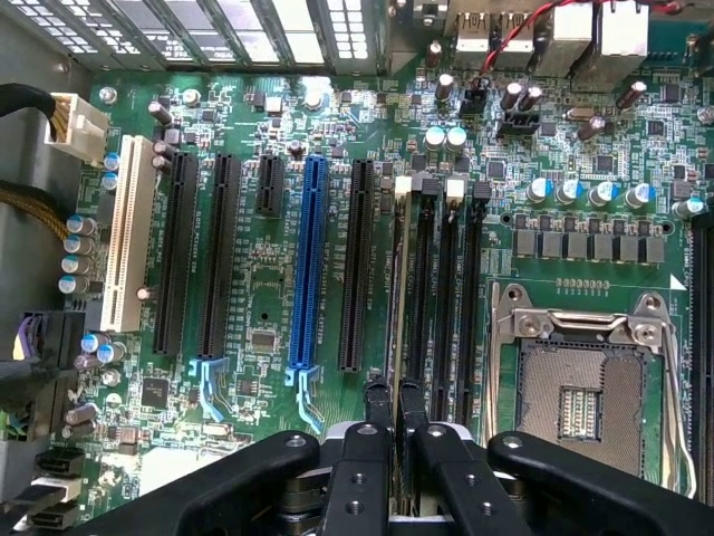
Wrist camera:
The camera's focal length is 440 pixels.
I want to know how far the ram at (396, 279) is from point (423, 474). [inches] 3.9
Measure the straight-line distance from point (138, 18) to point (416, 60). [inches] 4.6
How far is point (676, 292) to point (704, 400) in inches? 1.7
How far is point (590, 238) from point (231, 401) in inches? 6.6
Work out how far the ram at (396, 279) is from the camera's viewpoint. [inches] 7.4
